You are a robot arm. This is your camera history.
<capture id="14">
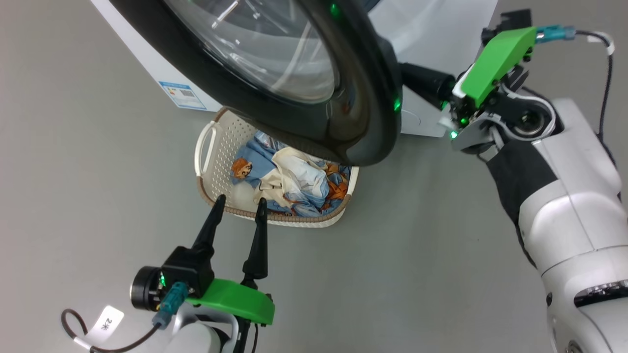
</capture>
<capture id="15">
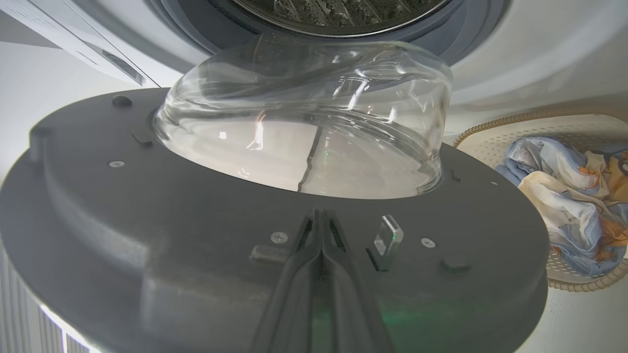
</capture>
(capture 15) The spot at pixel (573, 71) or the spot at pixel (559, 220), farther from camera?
spot at pixel (559, 220)

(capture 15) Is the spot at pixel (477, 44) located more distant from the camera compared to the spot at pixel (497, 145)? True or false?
false

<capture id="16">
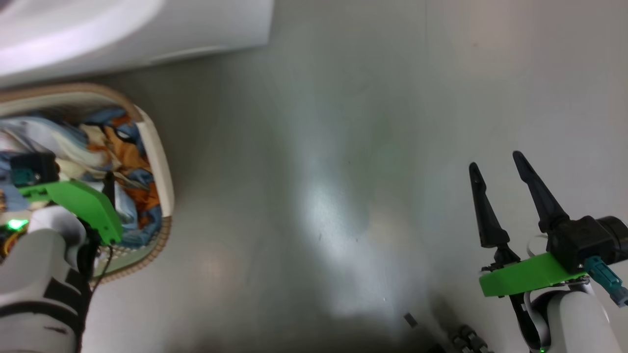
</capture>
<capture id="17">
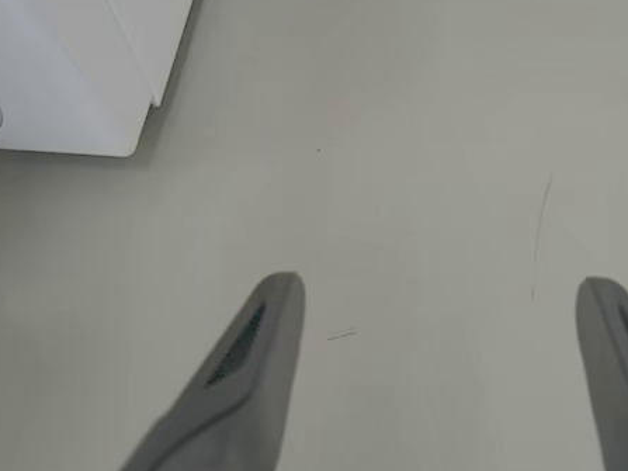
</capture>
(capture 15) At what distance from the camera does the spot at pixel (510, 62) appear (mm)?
230

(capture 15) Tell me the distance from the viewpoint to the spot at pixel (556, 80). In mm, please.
237

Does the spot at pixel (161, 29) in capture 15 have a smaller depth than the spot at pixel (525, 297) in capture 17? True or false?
true

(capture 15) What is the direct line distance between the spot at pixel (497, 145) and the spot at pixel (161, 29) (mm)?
552

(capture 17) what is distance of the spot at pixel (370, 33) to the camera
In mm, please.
442

